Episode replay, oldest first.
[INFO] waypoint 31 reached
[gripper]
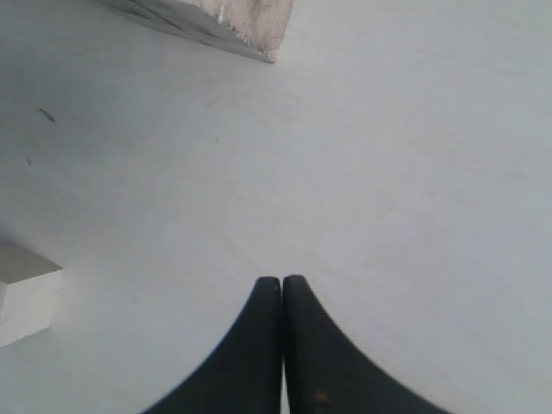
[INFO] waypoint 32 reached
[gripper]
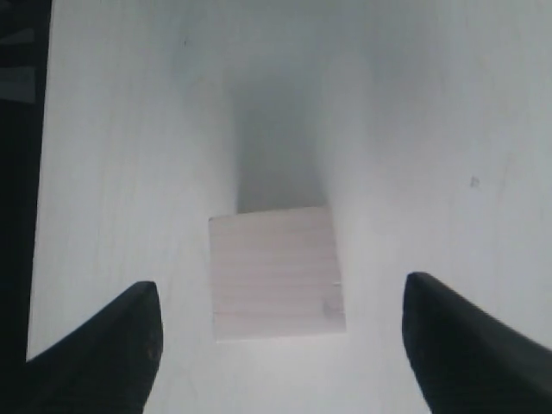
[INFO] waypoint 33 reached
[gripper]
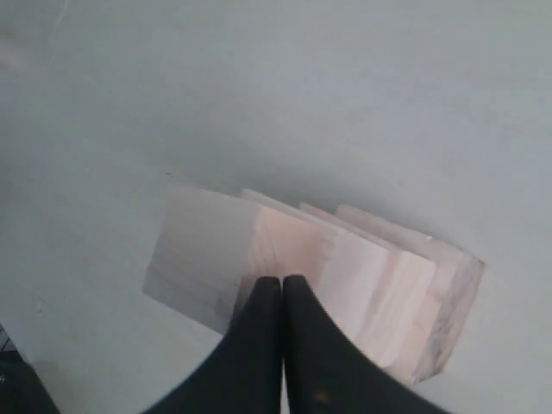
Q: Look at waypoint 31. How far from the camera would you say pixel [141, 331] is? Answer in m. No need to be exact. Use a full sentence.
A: The image puts pixel [141, 331] at a depth of 0.25 metres.
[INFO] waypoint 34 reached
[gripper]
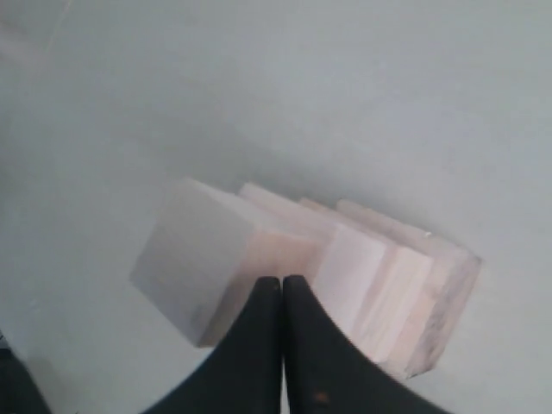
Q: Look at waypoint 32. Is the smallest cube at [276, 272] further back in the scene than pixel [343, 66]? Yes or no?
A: No
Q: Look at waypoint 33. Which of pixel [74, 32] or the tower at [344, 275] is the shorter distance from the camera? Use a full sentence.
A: In the depth comparison of pixel [74, 32] and the tower at [344, 275], the closer one is the tower at [344, 275].
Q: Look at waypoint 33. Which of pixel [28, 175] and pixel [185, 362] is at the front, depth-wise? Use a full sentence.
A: Checking pixel [28, 175] against pixel [185, 362], the one with less depth is pixel [185, 362].
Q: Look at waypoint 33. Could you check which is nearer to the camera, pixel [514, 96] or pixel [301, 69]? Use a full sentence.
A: The nearer to the camera, of pixel [514, 96] and pixel [301, 69], is pixel [514, 96].
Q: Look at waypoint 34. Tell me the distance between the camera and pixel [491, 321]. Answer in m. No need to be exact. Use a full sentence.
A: Pixel [491, 321] has a depth from the camera of 0.28 metres.
